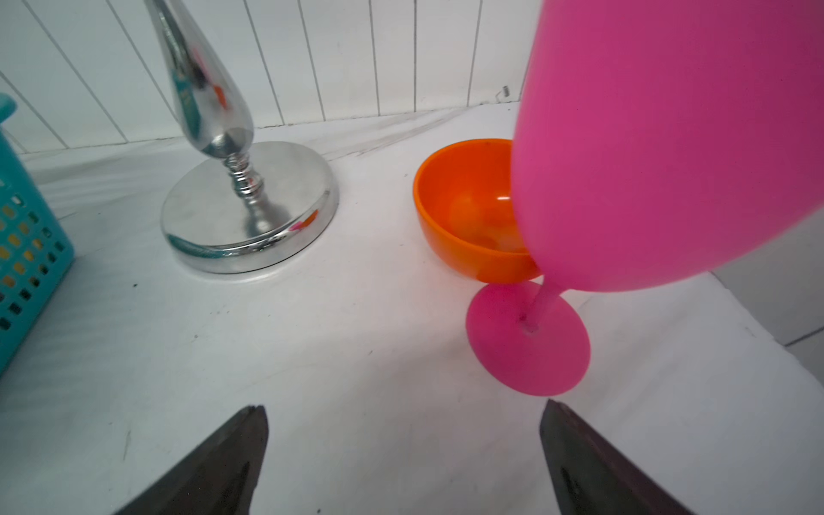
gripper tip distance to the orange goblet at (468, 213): 168 millimetres
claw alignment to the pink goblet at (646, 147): 54 millimetres right, 80 millimetres up
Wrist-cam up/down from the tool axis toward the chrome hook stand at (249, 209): up
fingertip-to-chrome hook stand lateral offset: 126 millimetres left
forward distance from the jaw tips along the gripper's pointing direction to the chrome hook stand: 164 millimetres
